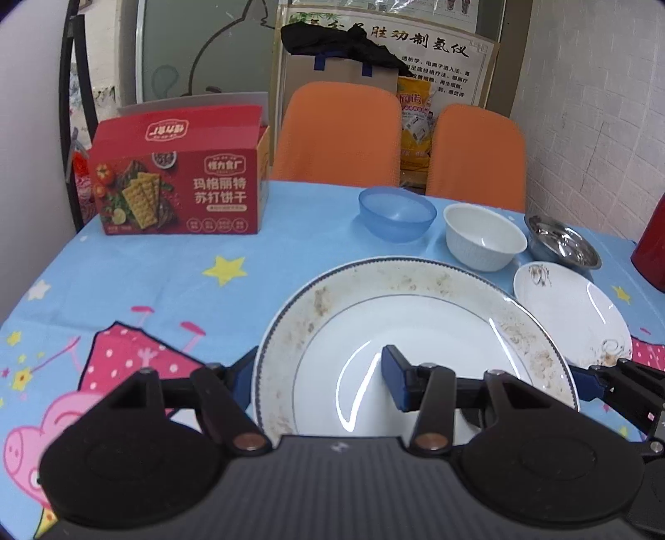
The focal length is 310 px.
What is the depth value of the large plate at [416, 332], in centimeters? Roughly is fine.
19 centimeters or so.

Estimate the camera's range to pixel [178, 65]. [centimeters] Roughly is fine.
Around 106 centimeters.

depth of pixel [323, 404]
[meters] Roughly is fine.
About 0.15 meters.

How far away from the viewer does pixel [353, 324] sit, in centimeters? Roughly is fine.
Somewhere near 18 centimeters.

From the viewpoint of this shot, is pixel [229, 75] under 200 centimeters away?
yes

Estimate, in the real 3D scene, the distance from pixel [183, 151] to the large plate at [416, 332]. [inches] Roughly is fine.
~12 inches

